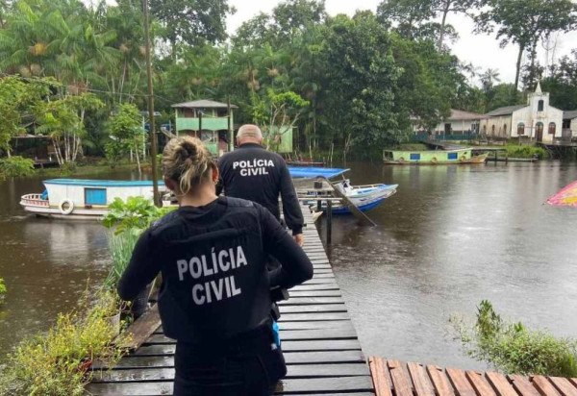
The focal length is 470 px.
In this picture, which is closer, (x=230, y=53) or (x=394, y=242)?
(x=394, y=242)

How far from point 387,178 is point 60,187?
64.5 feet

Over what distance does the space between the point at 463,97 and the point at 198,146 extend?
62.5 meters

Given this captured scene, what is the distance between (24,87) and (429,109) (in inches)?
1494

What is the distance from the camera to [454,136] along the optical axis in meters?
52.3

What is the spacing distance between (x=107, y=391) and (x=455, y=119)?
53.7 m

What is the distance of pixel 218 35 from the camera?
53.2 meters

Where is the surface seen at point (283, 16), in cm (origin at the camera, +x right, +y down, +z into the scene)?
(-57, -1967, 5091)

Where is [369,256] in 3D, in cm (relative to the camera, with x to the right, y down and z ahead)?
(221, 158, 1274)

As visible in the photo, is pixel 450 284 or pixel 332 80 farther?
pixel 332 80

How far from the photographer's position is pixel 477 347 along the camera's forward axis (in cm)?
697

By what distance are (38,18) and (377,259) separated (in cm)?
2962

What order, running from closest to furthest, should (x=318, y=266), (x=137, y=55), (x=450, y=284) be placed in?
(x=318, y=266) < (x=450, y=284) < (x=137, y=55)

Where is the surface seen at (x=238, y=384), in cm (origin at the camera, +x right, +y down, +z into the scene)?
(-20, 75, 188)

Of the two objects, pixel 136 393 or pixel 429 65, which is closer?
pixel 136 393

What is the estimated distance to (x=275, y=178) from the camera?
12.5 feet

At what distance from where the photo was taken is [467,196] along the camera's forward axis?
73.6 ft

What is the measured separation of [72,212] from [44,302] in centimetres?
862

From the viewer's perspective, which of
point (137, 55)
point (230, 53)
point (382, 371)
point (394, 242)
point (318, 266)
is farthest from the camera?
point (230, 53)

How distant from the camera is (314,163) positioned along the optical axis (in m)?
32.5

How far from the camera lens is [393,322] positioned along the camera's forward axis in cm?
814

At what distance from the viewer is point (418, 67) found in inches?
1622

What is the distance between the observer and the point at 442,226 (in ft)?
53.0
